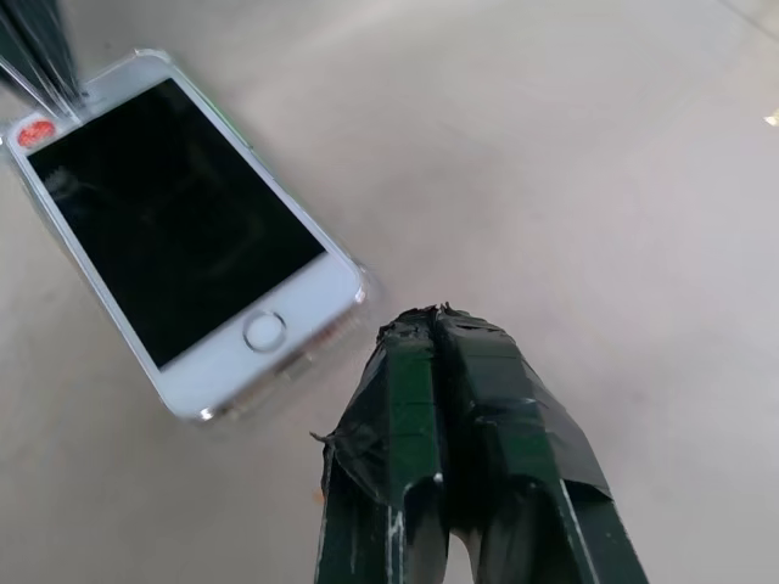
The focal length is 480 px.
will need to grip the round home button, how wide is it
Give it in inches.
0.4 in.
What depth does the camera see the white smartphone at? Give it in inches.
4.8 in.
